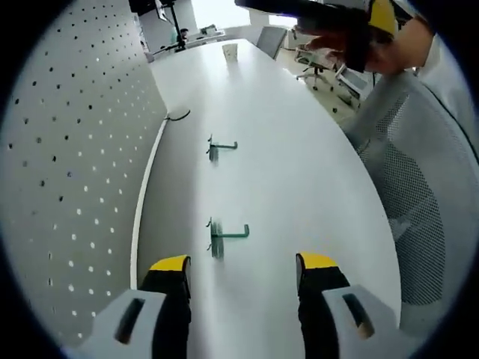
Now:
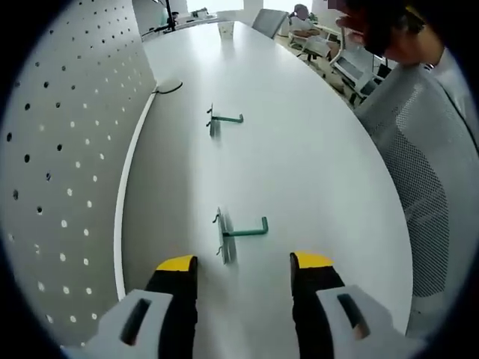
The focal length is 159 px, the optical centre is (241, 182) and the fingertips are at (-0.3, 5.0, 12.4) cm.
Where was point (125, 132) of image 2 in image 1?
[142, 155]
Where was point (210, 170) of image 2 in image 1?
[208, 187]
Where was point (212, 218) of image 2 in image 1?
[206, 223]
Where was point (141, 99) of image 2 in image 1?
[155, 126]
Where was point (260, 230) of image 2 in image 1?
[242, 234]
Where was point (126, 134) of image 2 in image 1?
[143, 157]
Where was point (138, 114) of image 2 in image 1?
[152, 139]
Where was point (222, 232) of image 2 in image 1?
[211, 234]
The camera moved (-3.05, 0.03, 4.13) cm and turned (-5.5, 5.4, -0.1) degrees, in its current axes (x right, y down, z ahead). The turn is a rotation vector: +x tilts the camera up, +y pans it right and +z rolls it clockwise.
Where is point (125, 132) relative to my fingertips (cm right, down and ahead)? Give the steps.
Match in image 1: (142, 155)
Lens distortion: too large to triangulate
Depth ≈ 15.8 cm
Right of the camera ≈ -15.2 cm
Down from the camera ≈ -6.6 cm
From the fingertips = (right, down, depth) - fingertips = (-15.2, -6.6, 15.8) - (-0.3, 5.0, 12.4) = (-14.9, -11.6, 3.4) cm
Would the fingertips close on that exact spot? no
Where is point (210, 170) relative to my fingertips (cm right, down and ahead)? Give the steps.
Match in image 1: (208, 187)
Lens distortion: small
Corrected for the turn = (208, 187) rotated by (5.5, -5.4, 0.1) degrees = (192, 172)
Disparity in x = 192 - 210 = -18 px
Pixels from centre = 192 - 241 = -49 px
Depth = (focal length · move right - pixels from centre · move ahead) / disparity = (159 · (-3.05) - (-49) · 4.13) / (-18) = (-484.95 - (-202.37)) / (-18) = -282.58 / (-18) = 15.7 cm
Right of the camera = (x - centre x) · depth / focal length = (210 - 241) · 15.7 / 159 = -3.1 cm
Down from the camera = (y - centre y) · depth / focal length = (170 - 182) · 15.7 / 159 = -1.2 cm
From the fingertips = (right, down, depth) - fingertips = (-3.1, -1.2, 15.7) - (-0.3, 5.0, 12.4) = (-2.8, -6.2, 3.3) cm
Would the fingertips close on that exact spot? no
